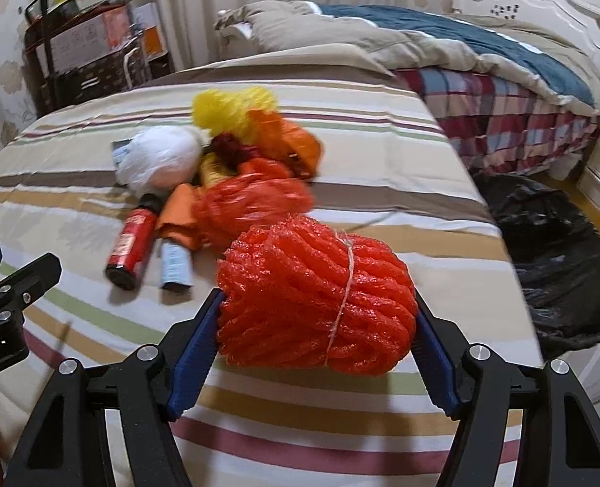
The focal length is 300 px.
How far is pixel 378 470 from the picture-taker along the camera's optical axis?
99mm

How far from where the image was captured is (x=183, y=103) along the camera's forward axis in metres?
0.354

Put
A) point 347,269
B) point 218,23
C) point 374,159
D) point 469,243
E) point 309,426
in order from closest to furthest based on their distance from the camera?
point 347,269, point 309,426, point 469,243, point 374,159, point 218,23

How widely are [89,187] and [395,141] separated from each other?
1.010 ft

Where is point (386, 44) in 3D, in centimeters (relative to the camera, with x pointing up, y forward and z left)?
(36.9, 44.8, -16.0)

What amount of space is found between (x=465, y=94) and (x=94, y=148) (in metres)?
0.727

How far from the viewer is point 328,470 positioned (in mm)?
101

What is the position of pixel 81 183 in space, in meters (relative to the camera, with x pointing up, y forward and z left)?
(0.056, 0.244, 0.229)

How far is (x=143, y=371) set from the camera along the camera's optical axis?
0.220 ft

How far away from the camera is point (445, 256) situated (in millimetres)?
172

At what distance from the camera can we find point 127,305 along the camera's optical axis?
0.157 metres

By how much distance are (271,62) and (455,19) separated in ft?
6.679

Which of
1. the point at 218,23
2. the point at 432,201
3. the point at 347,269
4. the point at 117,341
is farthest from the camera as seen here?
the point at 218,23

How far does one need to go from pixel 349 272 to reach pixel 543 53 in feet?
5.998

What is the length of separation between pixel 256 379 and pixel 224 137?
0.515 ft

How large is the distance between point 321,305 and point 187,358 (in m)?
0.043

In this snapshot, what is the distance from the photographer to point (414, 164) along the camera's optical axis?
239 mm

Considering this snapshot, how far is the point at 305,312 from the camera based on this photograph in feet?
0.295

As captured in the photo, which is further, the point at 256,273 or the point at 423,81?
the point at 423,81

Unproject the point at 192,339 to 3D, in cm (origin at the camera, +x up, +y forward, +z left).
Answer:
(-3.0, 8.3, 3.3)

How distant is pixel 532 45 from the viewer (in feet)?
3.267

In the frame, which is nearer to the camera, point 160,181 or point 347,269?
point 347,269
